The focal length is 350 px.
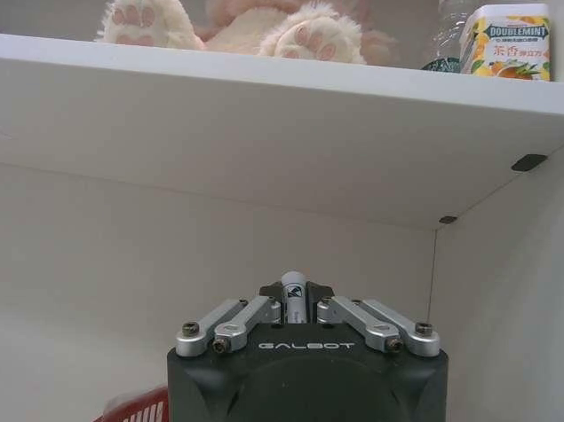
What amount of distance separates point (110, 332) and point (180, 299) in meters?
0.09

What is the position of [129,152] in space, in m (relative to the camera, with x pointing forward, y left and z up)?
(0.328, 0.145, 0.055)

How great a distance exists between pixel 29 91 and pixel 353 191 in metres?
0.26

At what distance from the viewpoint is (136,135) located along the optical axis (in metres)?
0.28

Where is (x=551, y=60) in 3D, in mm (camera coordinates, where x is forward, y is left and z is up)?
(212, -162, 91)

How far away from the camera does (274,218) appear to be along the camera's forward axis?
41.2 centimetres

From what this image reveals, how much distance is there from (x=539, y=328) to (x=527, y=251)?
1.79 inches

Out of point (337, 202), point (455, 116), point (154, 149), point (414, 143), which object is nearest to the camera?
point (455, 116)

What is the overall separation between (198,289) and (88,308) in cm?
13.5

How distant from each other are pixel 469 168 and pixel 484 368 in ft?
0.44

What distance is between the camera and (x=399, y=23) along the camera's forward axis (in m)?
0.46

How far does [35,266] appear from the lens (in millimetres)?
427

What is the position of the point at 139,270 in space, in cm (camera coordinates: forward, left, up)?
(41.1, 16.9, -7.2)

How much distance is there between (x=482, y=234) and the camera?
0.27 metres

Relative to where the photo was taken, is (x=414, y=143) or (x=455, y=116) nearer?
(x=455, y=116)

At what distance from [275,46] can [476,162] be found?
0.15 m

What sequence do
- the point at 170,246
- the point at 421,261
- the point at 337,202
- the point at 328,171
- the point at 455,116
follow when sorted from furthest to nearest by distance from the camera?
the point at 170,246 > the point at 421,261 > the point at 337,202 > the point at 328,171 > the point at 455,116

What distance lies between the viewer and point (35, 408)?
38.0cm

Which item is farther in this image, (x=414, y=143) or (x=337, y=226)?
(x=337, y=226)

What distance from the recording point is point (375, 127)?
0.21 m

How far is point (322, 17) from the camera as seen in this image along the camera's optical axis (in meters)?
0.22

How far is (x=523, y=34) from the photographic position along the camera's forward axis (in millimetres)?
213

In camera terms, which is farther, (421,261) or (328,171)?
(421,261)
